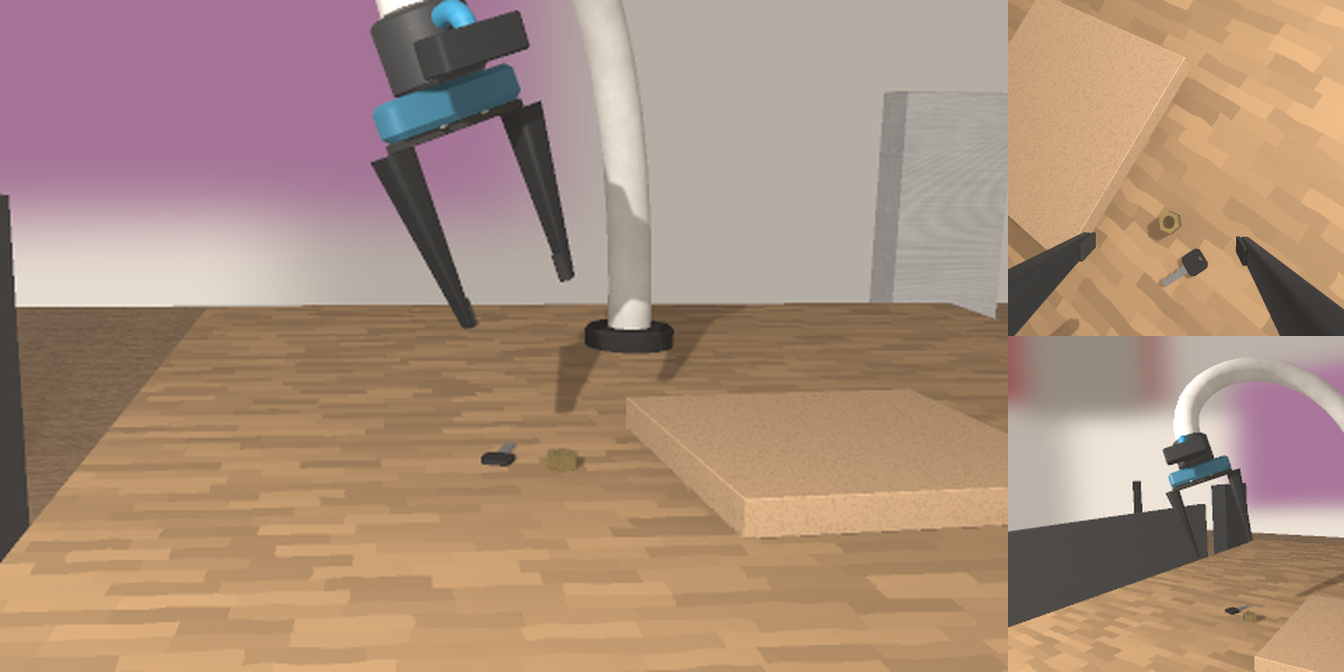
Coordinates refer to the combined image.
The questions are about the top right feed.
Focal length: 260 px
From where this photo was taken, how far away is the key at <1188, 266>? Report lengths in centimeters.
approximately 25.2 centimeters
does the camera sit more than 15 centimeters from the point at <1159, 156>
yes
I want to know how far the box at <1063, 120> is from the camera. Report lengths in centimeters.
approximately 30.0 centimeters
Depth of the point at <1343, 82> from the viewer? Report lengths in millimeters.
approximately 239 millimeters
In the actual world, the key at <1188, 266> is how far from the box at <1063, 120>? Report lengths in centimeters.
approximately 20.9 centimeters
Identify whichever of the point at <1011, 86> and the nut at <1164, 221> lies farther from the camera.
the point at <1011, 86>
